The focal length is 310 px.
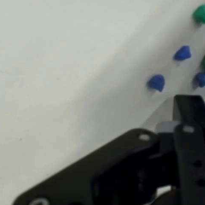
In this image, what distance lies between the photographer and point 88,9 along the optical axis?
122 millimetres

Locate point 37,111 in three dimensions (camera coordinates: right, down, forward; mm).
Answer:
(-29, 4, 146)

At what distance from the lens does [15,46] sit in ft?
0.401

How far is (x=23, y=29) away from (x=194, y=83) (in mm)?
97

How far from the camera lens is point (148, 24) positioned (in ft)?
0.443

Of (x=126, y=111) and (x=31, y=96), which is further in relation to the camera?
(x=126, y=111)

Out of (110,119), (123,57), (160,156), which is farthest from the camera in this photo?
(110,119)

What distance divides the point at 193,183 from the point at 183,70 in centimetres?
8.5

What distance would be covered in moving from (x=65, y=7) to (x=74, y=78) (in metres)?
0.034

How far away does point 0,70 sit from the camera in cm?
12.7

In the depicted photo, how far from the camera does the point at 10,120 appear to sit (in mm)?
144

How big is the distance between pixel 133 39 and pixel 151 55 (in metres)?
0.014

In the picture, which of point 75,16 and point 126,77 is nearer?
point 75,16

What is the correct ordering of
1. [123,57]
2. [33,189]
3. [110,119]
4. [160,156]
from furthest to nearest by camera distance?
[110,119]
[123,57]
[160,156]
[33,189]

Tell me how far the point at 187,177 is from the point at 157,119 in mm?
90

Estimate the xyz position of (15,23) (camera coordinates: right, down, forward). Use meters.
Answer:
(-0.032, -0.029, 0.117)

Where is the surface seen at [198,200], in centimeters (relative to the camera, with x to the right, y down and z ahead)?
(2.4, 2.5, 7.9)

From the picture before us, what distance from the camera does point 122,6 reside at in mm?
126

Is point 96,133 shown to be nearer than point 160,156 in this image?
No

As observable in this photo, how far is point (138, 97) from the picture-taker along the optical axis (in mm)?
162

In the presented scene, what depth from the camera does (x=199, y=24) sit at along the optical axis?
144 mm

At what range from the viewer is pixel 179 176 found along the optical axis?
9.0cm
